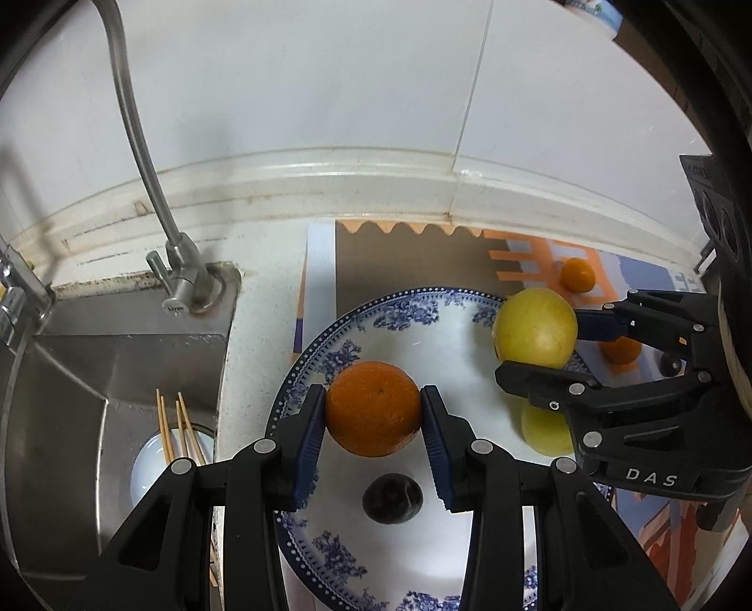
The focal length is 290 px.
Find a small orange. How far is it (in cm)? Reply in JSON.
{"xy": [372, 399], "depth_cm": 9.9}
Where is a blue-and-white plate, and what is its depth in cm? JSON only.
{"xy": [358, 563], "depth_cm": 10.1}
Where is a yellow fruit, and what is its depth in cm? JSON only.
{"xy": [534, 329], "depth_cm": 12.2}
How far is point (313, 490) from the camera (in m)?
0.12
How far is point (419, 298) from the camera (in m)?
0.19
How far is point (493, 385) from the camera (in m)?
0.17
